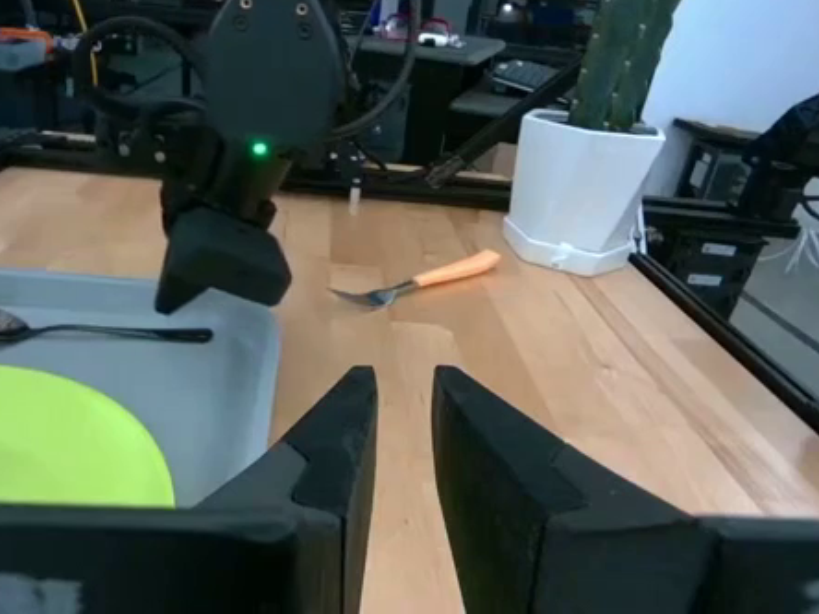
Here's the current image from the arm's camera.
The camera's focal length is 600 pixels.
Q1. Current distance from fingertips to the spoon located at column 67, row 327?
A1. 36.9cm

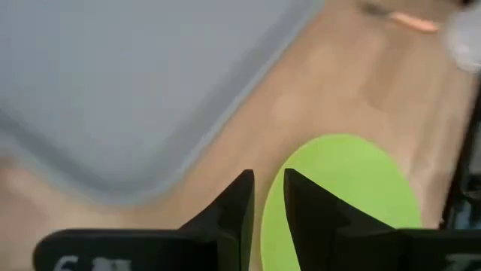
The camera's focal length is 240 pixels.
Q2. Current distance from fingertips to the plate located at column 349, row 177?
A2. 25.7cm

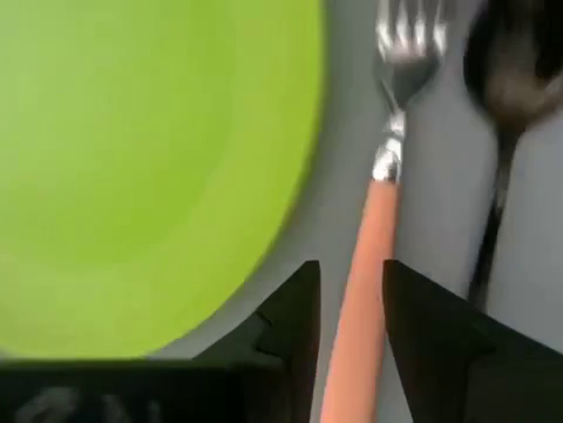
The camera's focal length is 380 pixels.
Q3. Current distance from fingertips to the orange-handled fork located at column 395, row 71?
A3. 7.0cm

